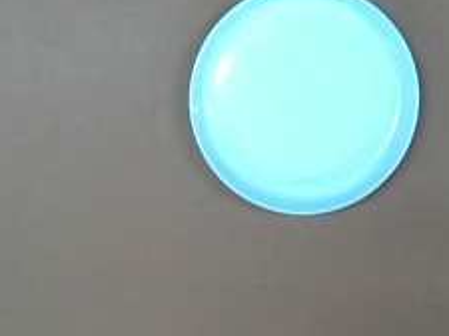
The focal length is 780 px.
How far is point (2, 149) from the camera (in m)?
0.659
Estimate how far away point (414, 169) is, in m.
0.651
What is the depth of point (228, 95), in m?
0.636
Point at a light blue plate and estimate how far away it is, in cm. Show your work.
Location: (302, 87)
Edges: (190, 99), (418, 99)
Size in pixels = 418 - 190 = 228 px
True size ≈ 18.5 cm
Distance from the camera = focal length * true size / size in pixels = 780 * 18.5 / 228 = 63.3 cm
